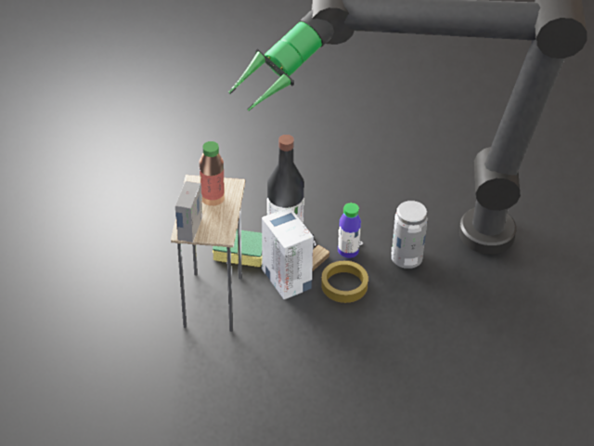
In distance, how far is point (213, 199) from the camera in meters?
2.305

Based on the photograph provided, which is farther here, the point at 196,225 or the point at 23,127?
the point at 23,127

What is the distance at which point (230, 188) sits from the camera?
2.354 metres

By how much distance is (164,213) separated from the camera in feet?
8.790

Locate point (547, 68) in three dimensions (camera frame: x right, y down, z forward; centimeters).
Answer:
(46.9, -29.0, 228.2)

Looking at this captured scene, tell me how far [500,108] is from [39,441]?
138.5cm

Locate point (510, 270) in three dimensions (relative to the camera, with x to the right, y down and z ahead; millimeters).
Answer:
(450, 101, 2573)

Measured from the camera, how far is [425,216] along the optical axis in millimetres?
2484

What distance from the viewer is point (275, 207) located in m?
2.489

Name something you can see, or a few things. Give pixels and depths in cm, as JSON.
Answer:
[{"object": "bottle", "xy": [349, 231], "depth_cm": 253.7}]

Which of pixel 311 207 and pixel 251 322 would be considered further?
pixel 311 207

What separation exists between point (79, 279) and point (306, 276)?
47.5 cm

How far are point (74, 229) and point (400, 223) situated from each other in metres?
0.709

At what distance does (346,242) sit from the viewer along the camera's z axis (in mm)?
2560

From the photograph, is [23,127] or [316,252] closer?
[316,252]

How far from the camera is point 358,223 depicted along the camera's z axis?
253.5 centimetres

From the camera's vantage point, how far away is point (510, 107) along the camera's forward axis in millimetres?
2380

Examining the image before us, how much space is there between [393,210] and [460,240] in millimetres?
168
